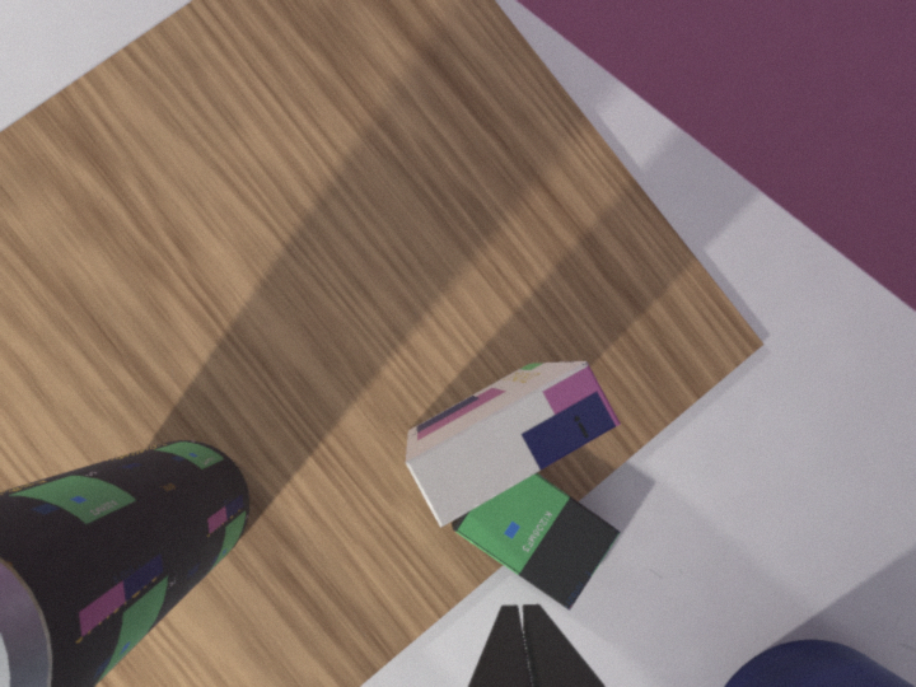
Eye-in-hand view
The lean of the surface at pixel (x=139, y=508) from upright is 0°.
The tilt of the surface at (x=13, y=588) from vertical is 44°.
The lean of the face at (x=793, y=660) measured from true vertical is 0°.
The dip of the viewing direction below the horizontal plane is 85°.
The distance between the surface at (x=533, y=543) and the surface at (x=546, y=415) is 4 inches.
